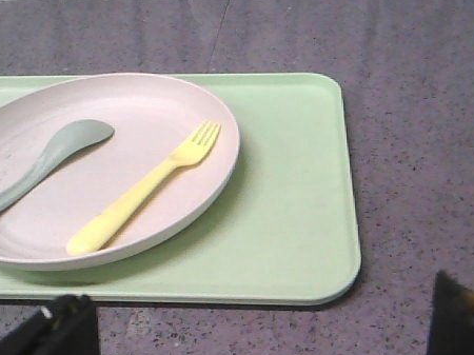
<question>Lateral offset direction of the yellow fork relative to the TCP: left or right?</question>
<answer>Left</answer>
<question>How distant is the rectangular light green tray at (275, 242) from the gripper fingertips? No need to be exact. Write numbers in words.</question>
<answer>Twenty-three centimetres</answer>
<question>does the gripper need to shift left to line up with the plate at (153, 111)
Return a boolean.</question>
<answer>True</answer>
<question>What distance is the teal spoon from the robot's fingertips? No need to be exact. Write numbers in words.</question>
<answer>Thirty-four centimetres</answer>
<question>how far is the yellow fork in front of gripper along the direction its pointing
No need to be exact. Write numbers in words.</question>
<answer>Twenty-two centimetres</answer>
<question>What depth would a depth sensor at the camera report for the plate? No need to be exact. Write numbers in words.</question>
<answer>Forty-six centimetres</answer>
